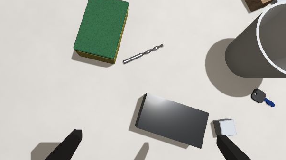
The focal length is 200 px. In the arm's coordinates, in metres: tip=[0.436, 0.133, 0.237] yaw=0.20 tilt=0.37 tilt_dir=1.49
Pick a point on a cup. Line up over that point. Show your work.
Cup: pixel (251, 51)
Going straight down, the gripper lands at: (135, 122)
Offset right in the picture ≈ 0.129 m
Offset up in the picture ≈ 0.090 m
Picture right, in the arm's axes = (cos(yaw), sin(yaw)) = (cos(0.20), sin(0.20)) = (0.980, 0.199)
Picture up, in the arm's axes = (-sin(yaw), cos(yaw)) = (-0.199, 0.980)
Move = offset right × picture right + offset up × picture up = 0.129 × (0.980, 0.199) + 0.090 × (-0.199, 0.980) = (0.109, 0.114) m
Goal = tip + move = (0.436, 0.133) + (0.109, 0.114) = (0.545, 0.247) m
Length of the move = √(0.109² + 0.114²) = 0.158 m
Lined up already (within 0.02 m)? 0.158 ≥ 0.02, so no
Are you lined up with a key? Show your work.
Key: pixel (260, 97)
Going straight down, the gripper lands at: (135, 122)
Offset right in the picture ≈ 0.189 m
Offset up in the picture ≈ 0.041 m
Picture right, in the arm's axes = (cos(yaw), sin(yaw)) = (cos(0.20), sin(0.20)) = (0.980, 0.199)
Picture up, in the arm's axes = (-sin(yaw), cos(yaw)) = (-0.199, 0.980)
Move = offset right × picture right + offset up × picture up = 0.189 × (0.980, 0.199) + 0.041 × (-0.199, 0.980) = (0.177, 0.078) m
Goal = tip + move = (0.436, 0.133) + (0.177, 0.078) = (0.613, 0.211) m
Length of the move = √(0.177² + 0.078²) = 0.193 m
Lined up (within 0.02 m)? 0.193 ≥ 0.02, so no
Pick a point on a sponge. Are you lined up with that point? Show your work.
Sponge: pixel (101, 29)
Going straight down, the gripper lands at: (135, 122)
Offset right in the picture ≈ -0.052 m
Offset up in the picture ≈ 0.124 m
Picture right, in the arm's axes = (cos(yaw), sin(yaw)) = (cos(0.20), sin(0.20)) = (0.980, 0.199)
Picture up, in the arm's axes = (-sin(yaw), cos(yaw)) = (-0.199, 0.980)
Move = offset right × picture right + offset up × picture up = -0.052 × (0.980, 0.199) + 0.124 × (-0.199, 0.980) = (-0.076, 0.111) m
Goal = tip + move = (0.436, 0.133) + (-0.076, 0.111) = (0.360, 0.244) m
Length of the move = √((-0.076)² + 0.111²) = 0.135 m
Lined up (within 0.02 m)? 0.135 ≥ 0.02, so no
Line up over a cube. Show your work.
Cube: pixel (224, 127)
Going straight down, the gripper lands at: (135, 122)
Offset right in the picture ≈ 0.120 m
Offset up in the picture ≈ -0.002 m
Picture right, in the arm's axes = (cos(yaw), sin(yaw)) = (cos(0.20), sin(0.20)) = (0.980, 0.199)
Picture up, in the arm's axes = (-sin(yaw), cos(yaw)) = (-0.199, 0.980)
Move = offset right × picture right + offset up × picture up = 0.120 × (0.980, 0.199) + (-0.002) × (-0.199, 0.980) = (0.118, 0.022) m
Goal = tip + move = (0.436, 0.133) + (0.118, 0.022) = (0.554, 0.155) m
Length of the move = √(0.118² + 0.022²) = 0.120 m
Lined up already (within 0.02 m)? 0.120 ≥ 0.02, so no
